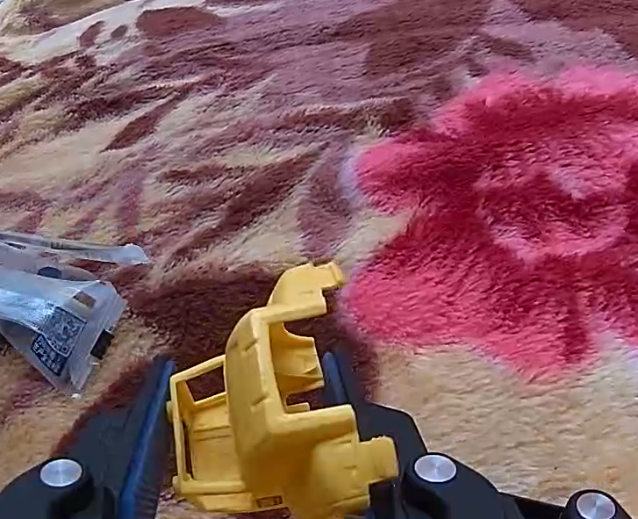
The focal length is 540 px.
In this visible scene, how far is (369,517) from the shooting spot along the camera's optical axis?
75mm

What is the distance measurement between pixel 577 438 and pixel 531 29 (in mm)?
210

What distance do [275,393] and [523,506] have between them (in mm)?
45

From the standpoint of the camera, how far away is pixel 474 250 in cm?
17.1

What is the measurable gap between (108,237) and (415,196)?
11.9 centimetres

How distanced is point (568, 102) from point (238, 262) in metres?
0.152

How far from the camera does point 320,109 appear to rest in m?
0.232

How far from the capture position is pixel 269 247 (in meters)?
0.186

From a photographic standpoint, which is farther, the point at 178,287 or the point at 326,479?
the point at 178,287

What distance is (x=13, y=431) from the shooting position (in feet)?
0.518

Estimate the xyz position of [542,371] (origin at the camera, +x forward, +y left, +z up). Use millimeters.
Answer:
(142, -64, -32)

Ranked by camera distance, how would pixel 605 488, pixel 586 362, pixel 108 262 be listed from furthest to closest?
pixel 108 262 → pixel 586 362 → pixel 605 488

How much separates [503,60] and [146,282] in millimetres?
189

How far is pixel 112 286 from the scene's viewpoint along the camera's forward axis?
0.184 m

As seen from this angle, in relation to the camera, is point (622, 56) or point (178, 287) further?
point (622, 56)

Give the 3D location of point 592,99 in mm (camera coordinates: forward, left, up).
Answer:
(204, -120, 66)

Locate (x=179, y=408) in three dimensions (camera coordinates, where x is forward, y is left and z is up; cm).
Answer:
(10.1, 2.7, -3.0)

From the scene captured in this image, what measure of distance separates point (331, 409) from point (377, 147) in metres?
0.144

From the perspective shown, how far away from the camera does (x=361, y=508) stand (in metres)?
0.078

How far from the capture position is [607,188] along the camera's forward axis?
17.4 centimetres

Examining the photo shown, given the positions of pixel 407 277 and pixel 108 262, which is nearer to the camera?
pixel 407 277

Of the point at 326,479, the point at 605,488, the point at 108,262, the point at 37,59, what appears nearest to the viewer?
the point at 326,479

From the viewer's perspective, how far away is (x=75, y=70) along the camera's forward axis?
1.014ft
